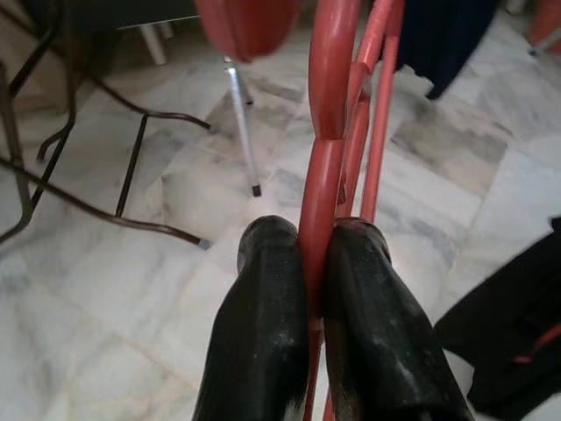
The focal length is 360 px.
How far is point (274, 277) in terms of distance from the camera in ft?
0.218

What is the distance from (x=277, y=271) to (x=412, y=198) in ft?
3.141

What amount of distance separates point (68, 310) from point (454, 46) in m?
1.157

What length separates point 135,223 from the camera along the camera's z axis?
85.2 cm

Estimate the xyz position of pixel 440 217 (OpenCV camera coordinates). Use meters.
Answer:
(0.401, 0.019, 0.917)

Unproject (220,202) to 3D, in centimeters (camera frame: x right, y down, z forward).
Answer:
(-18.3, -2.4, 102.3)

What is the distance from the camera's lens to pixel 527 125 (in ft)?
3.520

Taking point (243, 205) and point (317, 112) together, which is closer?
point (317, 112)

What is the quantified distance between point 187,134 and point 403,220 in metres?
0.765

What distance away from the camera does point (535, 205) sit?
0.910 meters

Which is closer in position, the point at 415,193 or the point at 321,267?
the point at 321,267

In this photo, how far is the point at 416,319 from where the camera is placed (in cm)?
6.2

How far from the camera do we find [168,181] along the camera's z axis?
3.608 ft

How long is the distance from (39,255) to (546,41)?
1.734 metres

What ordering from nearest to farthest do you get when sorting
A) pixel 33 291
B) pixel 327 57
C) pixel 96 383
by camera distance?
pixel 327 57, pixel 96 383, pixel 33 291

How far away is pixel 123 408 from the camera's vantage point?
73.2cm

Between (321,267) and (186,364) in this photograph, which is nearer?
(321,267)

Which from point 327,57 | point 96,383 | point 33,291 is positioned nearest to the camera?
point 327,57

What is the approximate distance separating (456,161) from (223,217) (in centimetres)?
67.8

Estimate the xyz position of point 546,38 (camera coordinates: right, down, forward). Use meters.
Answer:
(0.908, -0.599, 1.237)

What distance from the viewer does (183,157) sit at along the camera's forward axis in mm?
1158

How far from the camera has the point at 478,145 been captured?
1046 millimetres
